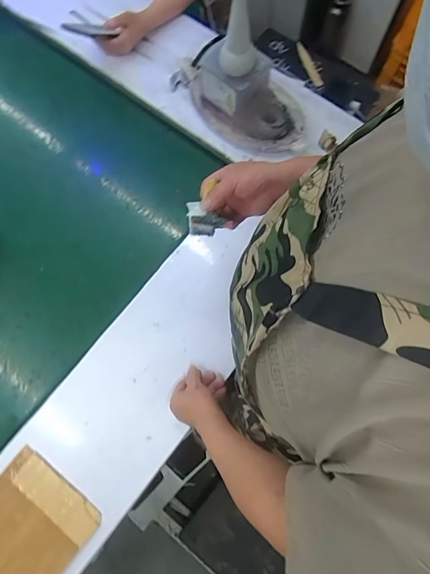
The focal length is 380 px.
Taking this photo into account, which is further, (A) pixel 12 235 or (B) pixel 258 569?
(B) pixel 258 569

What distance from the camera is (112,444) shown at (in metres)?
0.707

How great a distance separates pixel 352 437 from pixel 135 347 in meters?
0.583

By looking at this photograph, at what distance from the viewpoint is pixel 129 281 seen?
881mm

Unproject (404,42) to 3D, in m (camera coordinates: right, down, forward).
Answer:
(0.726, -0.933, 1.456)

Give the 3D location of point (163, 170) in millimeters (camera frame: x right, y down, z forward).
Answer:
(-123, -276, 899)

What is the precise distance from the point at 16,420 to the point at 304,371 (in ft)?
2.342

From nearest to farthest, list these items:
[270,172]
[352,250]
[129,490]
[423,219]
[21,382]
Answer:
[423,219], [352,250], [270,172], [129,490], [21,382]

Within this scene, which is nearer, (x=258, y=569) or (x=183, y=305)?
(x=183, y=305)

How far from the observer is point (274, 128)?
826 millimetres

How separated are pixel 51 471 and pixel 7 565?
0.160 m

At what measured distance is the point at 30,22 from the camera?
3.261 ft

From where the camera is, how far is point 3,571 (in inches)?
25.82

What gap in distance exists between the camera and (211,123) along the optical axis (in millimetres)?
864

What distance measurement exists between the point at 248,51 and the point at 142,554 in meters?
1.607

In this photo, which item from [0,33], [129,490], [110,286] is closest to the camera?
[129,490]

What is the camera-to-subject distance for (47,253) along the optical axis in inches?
34.35

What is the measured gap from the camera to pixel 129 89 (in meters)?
0.940

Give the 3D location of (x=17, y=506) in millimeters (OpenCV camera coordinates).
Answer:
(-353, 392, 681)

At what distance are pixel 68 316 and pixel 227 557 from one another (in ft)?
2.696

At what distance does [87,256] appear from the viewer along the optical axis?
876 millimetres

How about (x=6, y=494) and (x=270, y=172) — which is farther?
(x=6, y=494)
